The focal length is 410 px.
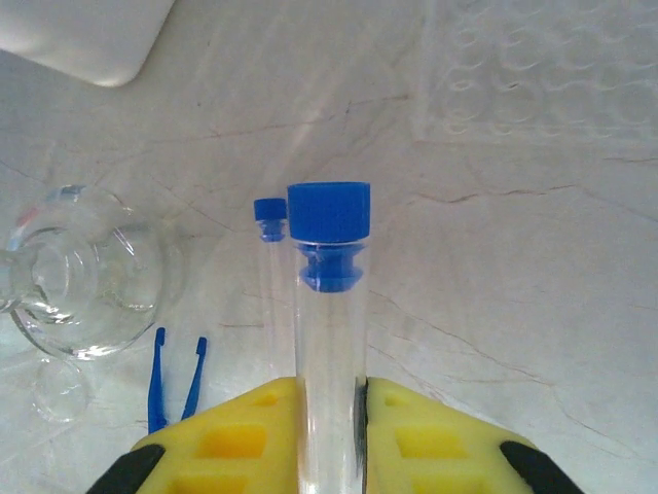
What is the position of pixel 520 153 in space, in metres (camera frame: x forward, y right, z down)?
(0.175, 0.086, -0.041)

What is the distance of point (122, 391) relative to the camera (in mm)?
226

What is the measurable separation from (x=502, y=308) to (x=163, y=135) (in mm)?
191

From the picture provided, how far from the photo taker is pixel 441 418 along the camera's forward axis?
71 millimetres

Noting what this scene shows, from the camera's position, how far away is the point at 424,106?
184mm

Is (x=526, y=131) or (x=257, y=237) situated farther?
(x=257, y=237)

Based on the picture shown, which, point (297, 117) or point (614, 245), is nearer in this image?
point (614, 245)

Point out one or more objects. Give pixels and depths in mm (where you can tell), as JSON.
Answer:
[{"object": "glass flask", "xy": [87, 283]}, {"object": "dark-blue tweezers", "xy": [156, 396], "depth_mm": 218}, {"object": "clear tube", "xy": [329, 329]}]

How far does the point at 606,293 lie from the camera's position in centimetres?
16.8

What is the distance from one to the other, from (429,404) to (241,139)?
16.8 centimetres

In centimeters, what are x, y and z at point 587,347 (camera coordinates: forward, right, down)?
(17.0, 11.2, 4.2)

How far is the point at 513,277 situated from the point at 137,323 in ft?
0.639

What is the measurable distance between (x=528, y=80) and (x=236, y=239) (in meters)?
0.153

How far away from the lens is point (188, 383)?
0.709 feet

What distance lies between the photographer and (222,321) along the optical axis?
0.211 m

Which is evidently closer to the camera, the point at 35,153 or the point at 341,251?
the point at 341,251

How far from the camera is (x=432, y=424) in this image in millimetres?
69

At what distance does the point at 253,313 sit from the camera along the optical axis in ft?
0.678
